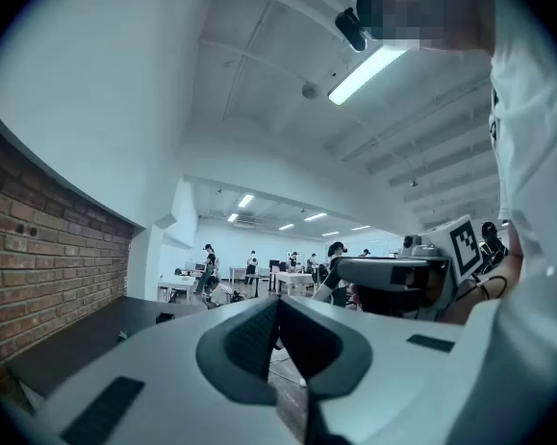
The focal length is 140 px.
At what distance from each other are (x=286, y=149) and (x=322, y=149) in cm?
93.1

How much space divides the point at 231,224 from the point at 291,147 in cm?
345.4

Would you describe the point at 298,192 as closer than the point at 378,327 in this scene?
No

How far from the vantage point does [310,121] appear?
2.126 m

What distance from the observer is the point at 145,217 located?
3.537ft

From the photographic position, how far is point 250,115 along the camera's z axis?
1962mm

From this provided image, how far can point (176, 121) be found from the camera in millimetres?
1228

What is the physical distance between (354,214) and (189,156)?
305.6cm

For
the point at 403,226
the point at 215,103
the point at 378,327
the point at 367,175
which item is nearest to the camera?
the point at 378,327

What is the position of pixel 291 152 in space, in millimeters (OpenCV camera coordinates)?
(213, -1188, 2309)

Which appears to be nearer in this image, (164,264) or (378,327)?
(378,327)

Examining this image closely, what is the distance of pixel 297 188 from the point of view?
87.72 inches

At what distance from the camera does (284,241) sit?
5510 mm

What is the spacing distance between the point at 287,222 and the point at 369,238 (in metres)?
3.042

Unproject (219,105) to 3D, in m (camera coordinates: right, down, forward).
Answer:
(-0.799, -1.621, 1.594)

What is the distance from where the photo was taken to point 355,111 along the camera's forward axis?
160.4cm

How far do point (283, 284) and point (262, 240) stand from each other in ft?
5.647

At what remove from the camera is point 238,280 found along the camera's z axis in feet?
15.685

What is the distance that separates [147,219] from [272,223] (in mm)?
4206

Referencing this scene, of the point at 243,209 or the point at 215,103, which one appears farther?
the point at 243,209

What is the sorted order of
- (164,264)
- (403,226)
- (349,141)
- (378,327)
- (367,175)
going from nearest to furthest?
(378,327) → (164,264) → (349,141) → (367,175) → (403,226)

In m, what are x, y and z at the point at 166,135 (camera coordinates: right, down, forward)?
(-1.123, -0.882, 1.119)

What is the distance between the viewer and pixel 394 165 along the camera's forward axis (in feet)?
10.076
